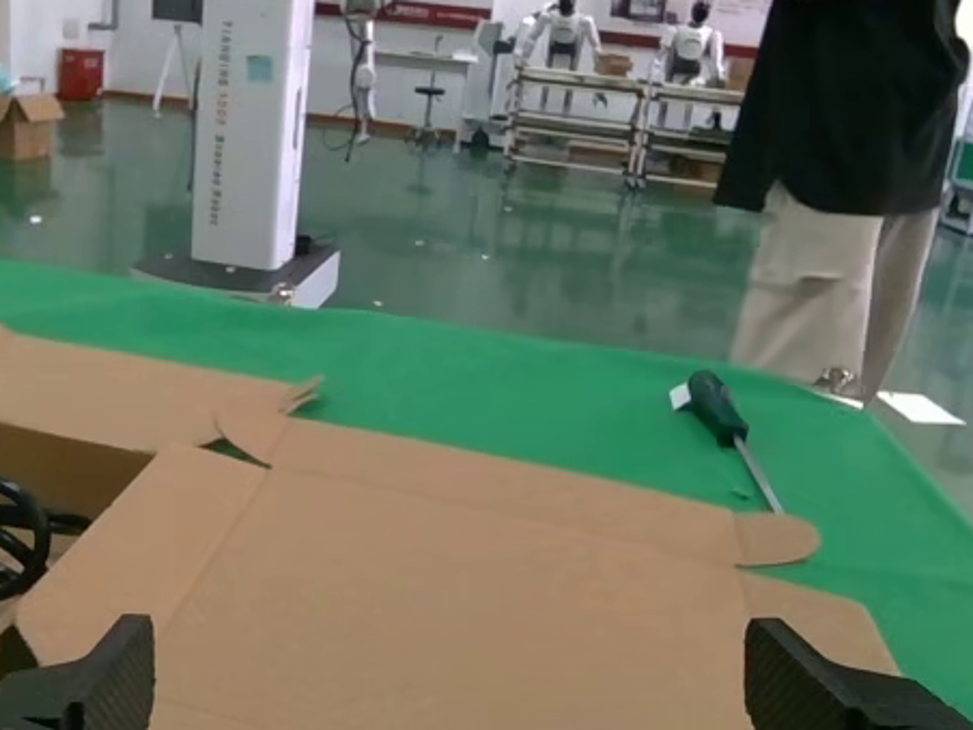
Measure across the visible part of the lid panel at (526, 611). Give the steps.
Actual size ≈ 34.5 cm
Edge pixels: (20, 611), (864, 611)
Size in pixels = 864 - 20 = 844 px
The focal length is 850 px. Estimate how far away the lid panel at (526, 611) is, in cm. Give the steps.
Distance = focal length * actual size / size in pixels = 850 * 34.5 / 844 = 34.7 cm
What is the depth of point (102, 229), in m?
3.745
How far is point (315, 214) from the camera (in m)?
4.309
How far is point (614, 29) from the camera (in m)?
6.119
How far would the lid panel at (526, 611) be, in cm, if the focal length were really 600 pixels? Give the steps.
Distance = focal length * actual size / size in pixels = 600 * 34.5 / 844 = 24.5 cm
